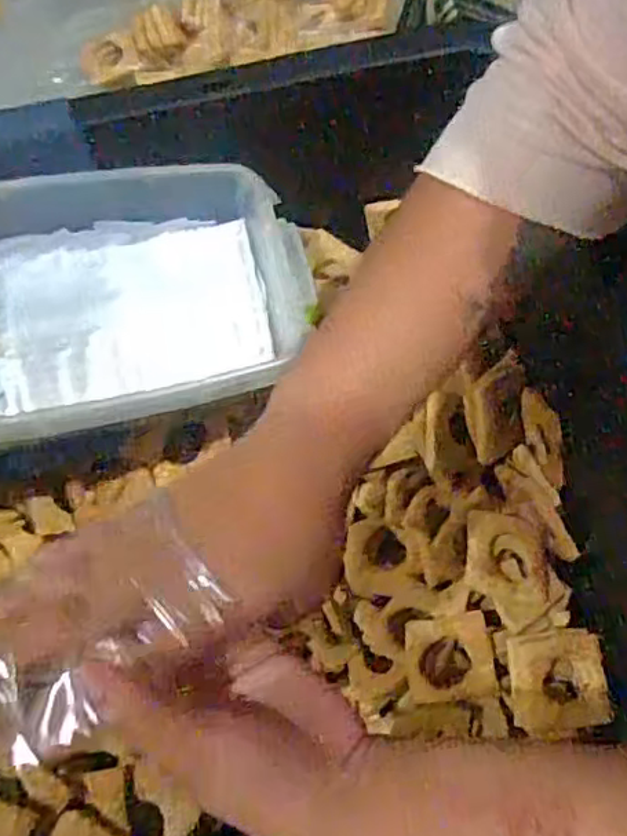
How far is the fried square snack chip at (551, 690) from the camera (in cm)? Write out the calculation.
Edges: (558, 628), (558, 738)
True size ≈ 7.2 cm
Size in the image = 738 − 628 = 110 px
Focal length ≈ 770 px
Distance = focal length × true size / size in the image = 770 × 7.2 / 110 = 50.4 cm
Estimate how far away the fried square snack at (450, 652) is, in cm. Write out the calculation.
Edges: (404, 665), (494, 652)
True size ≈ 6.2 cm
Size in the image = √((494 − 404)² + (665 − 652)²) = 91 px
Distance = focal length × true size / size in the image = 770 × 6.2 / 91 = 52.5 cm
